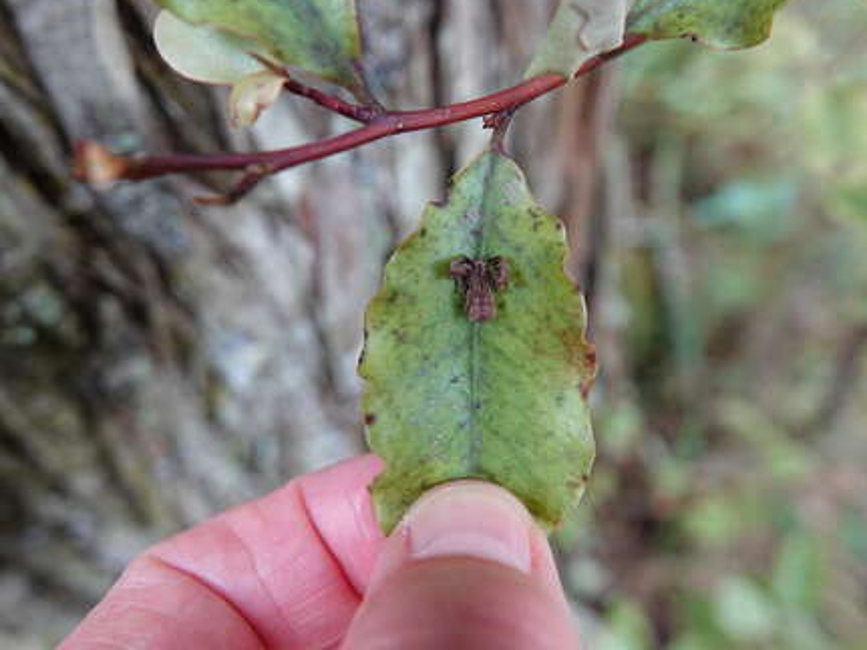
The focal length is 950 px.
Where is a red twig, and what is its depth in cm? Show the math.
Pixel: (328, 145)
Edges: (79, 178), (642, 41)
Span in the image = √((642 − 79)² + (178 − 41)²) = 579 px
Real span ≈ 7.6 cm
Distance = focal length × real span ÷ span in the image = 950 × 7.6 ÷ 579 = 12.5 cm
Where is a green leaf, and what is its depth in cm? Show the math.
Pixel: (479, 363)
Edges: (479, 475), (487, 153)
Span in the image = √((487 − 479)² + (475 − 153)²) = 322 px
Real span ≈ 4.7 cm
Distance = focal length × real span ÷ span in the image = 950 × 4.7 ÷ 322 = 13.9 cm
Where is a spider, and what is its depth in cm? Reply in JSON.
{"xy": [479, 284], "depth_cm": 13.5}
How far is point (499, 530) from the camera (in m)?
0.140
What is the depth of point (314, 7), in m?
0.138
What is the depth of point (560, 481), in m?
0.138
